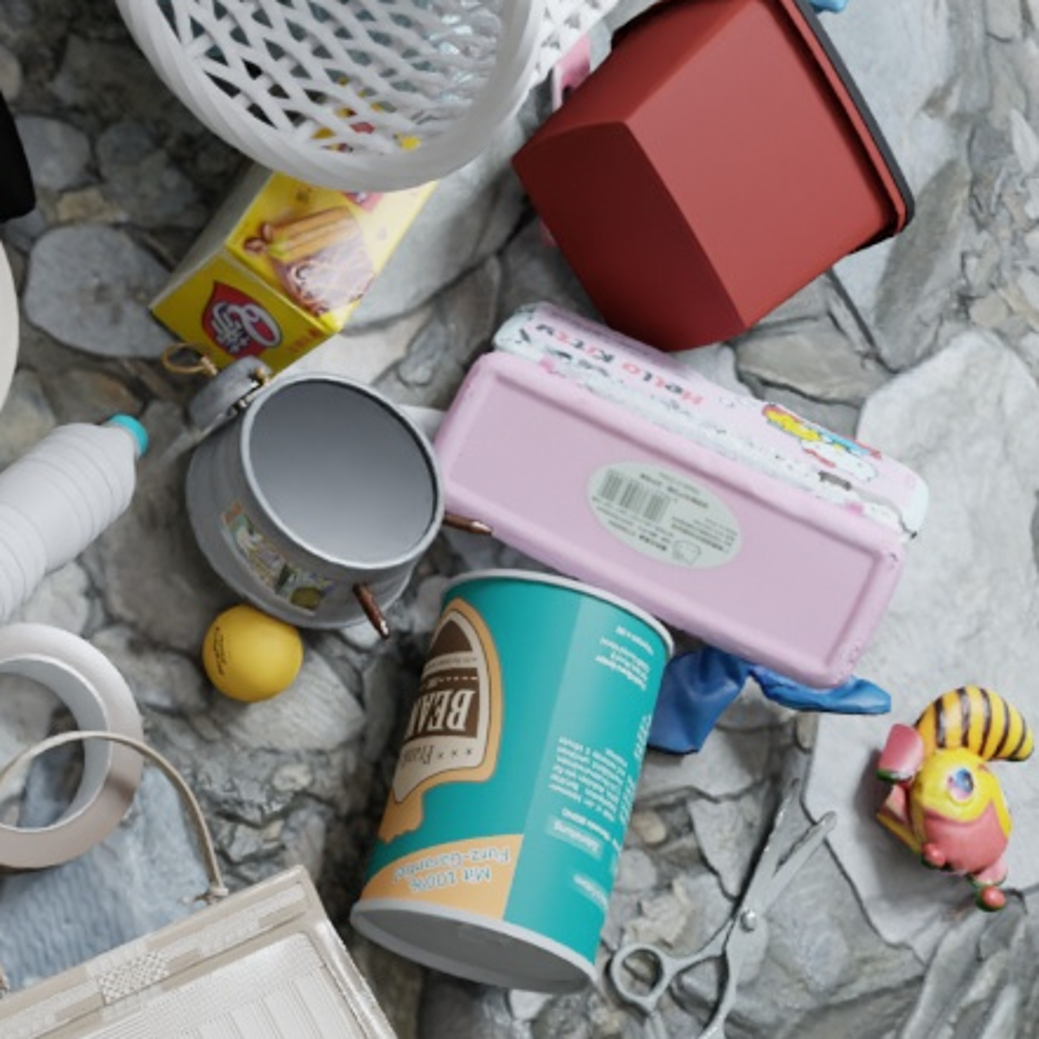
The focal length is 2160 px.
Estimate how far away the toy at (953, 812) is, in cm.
100.6
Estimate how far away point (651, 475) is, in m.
0.89
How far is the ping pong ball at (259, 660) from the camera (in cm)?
87.6
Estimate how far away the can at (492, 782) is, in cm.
87.7
